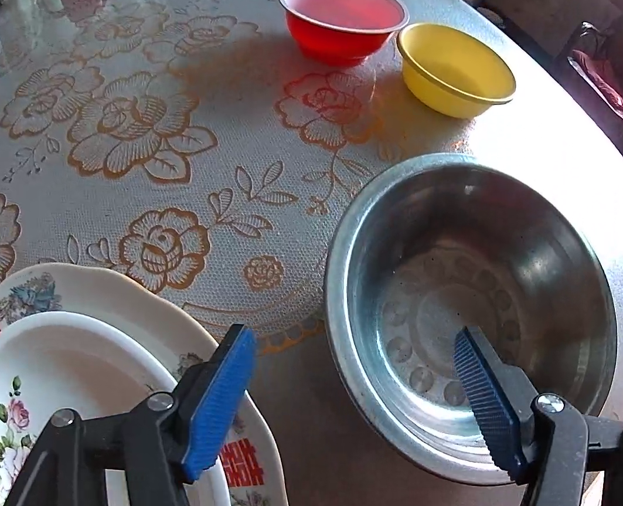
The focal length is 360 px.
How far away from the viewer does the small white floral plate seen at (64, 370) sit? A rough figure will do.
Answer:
roughly 6 in
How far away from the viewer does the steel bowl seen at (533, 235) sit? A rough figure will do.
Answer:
roughly 8 in
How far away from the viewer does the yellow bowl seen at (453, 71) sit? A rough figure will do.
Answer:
roughly 12 in
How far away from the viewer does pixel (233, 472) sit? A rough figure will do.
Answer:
roughly 5 in
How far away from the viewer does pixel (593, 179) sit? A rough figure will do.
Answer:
roughly 11 in
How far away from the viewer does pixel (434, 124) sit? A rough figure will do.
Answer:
roughly 11 in
